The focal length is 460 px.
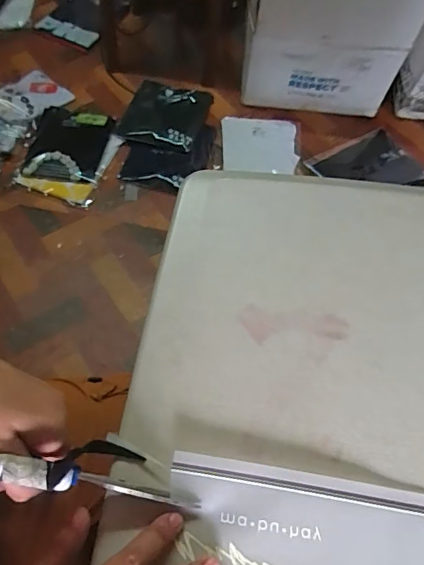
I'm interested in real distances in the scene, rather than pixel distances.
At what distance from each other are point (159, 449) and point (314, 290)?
18.9 centimetres

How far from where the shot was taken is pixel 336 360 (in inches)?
15.10

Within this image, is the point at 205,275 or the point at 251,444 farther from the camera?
the point at 205,275

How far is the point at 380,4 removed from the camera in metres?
1.137

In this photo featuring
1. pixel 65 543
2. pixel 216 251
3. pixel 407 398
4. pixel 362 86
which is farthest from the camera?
pixel 362 86

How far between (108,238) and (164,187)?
203mm

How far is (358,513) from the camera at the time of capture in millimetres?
326

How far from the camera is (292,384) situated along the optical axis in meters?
0.371

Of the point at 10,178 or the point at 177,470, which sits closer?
the point at 177,470

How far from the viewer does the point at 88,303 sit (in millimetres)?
1086

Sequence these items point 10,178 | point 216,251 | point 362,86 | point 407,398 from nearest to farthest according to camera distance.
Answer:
point 407,398 < point 216,251 < point 10,178 < point 362,86

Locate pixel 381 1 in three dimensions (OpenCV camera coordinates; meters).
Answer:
(0.374, -0.638, 1.131)

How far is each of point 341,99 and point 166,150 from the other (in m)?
0.524

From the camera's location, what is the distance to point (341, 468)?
342 millimetres

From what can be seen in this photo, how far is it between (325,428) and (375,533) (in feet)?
0.247

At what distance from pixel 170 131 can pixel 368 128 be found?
0.586 metres

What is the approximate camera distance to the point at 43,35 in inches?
56.20

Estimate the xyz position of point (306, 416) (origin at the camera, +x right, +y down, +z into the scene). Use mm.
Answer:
(70, 105, 361)

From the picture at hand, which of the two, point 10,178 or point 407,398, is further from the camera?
point 10,178

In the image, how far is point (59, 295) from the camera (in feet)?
3.593

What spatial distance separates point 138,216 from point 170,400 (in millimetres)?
910

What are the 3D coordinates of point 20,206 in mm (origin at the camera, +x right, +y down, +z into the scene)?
(-523, -203, 1185)

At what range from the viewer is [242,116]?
1.439 meters
